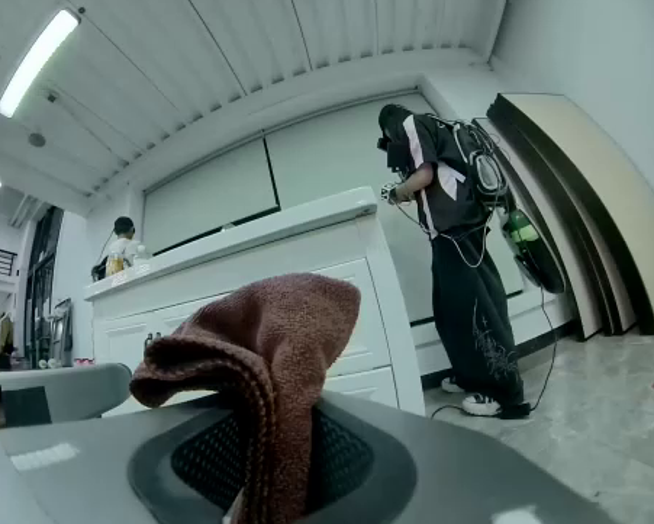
[request] Work out how far point (347, 466) is from the camera's viewpoint. Roughly is fine. Reply in plain English.
[reply] Along the camera's viewing axis, point (347, 466) is 6cm out.
[request] I need to know which is nearer the camera, point (318, 132) or point (422, 338). Reply in plain English.
[reply] Checking point (318, 132) against point (422, 338), the one with less depth is point (422, 338).
[request] Depth reading at point (312, 118)? Roughly is fine. Reply in plain English.
[reply] In this image, the depth of point (312, 118) is roughly 215cm.
[request] I need to know: is point (474, 296) over 100cm from the camera? Return a boolean.
[reply] false
[request] What is the depth value of point (363, 100)? Roughly is fine. Reply in plain English.
[reply] Measured from the camera, point (363, 100) is 210cm away.
[request] Depth estimate for point (141, 306), please. Roughly is fine. Reply in plain English.
[reply] The distance from the camera to point (141, 306) is 50cm.
